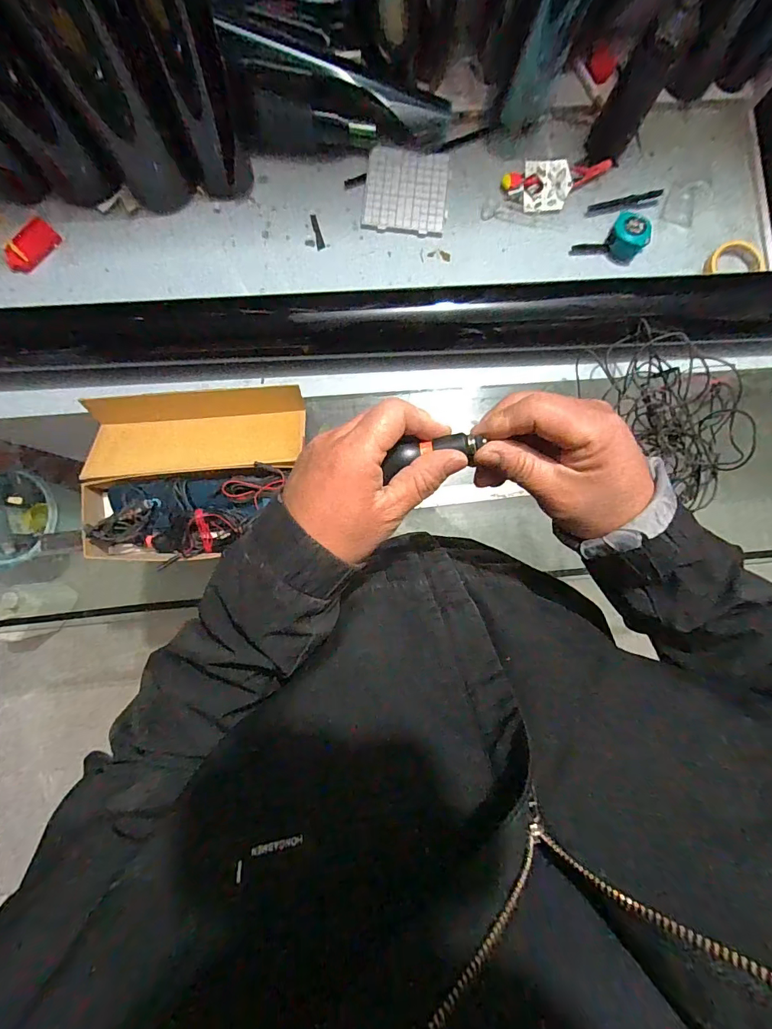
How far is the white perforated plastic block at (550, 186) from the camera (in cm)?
78.8
